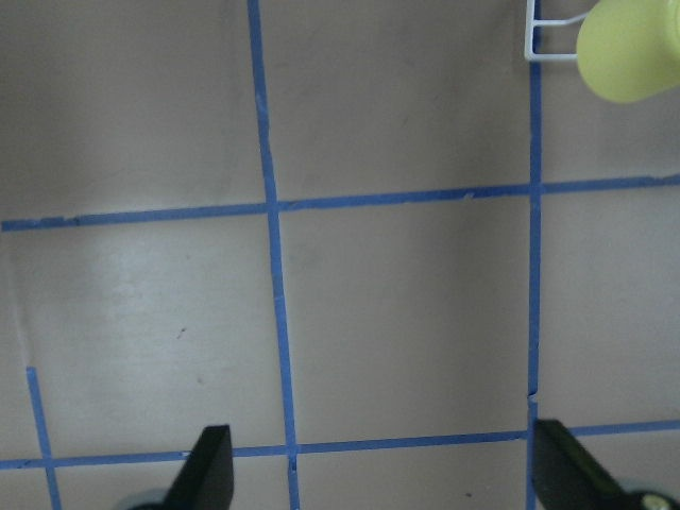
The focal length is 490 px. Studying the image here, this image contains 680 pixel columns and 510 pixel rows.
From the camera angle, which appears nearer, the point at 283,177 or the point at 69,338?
the point at 283,177

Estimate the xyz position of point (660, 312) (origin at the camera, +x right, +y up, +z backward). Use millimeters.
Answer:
(299, -54, -463)

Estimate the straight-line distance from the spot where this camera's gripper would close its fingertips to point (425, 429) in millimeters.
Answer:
353

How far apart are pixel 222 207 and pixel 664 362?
1.455ft

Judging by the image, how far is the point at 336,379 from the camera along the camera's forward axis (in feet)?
1.566

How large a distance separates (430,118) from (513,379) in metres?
0.259

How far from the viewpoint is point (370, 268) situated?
0.457m

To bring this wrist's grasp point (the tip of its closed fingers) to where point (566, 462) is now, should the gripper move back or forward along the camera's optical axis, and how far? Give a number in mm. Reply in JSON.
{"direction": "back", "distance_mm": 38}

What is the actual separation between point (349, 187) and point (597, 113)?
0.226m

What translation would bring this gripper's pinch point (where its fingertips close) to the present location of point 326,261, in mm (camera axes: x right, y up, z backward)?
(-26, 51, -296)

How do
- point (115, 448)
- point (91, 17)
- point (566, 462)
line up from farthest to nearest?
1. point (115, 448)
2. point (91, 17)
3. point (566, 462)

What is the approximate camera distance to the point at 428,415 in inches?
19.05

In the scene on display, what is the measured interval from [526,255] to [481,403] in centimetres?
15.0

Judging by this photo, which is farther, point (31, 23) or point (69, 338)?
point (69, 338)

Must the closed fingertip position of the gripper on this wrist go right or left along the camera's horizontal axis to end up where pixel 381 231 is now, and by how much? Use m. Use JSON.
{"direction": "right", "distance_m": 0.024}

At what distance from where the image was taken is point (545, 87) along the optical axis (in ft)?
1.397

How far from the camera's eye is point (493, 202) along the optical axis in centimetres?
44.5

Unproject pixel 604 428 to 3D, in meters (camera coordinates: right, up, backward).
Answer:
(0.258, -0.171, -0.485)

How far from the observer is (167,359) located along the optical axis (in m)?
0.474

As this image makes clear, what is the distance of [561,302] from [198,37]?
402 millimetres

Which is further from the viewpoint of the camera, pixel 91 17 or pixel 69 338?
pixel 69 338

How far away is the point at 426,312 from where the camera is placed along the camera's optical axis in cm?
46.4

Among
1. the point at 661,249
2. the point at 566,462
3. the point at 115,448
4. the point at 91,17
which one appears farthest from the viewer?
the point at 115,448

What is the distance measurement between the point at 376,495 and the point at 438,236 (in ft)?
0.889

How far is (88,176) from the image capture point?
0.443 m

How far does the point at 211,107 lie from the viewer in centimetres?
43.1

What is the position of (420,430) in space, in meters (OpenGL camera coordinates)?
(0.077, -0.173, -0.487)
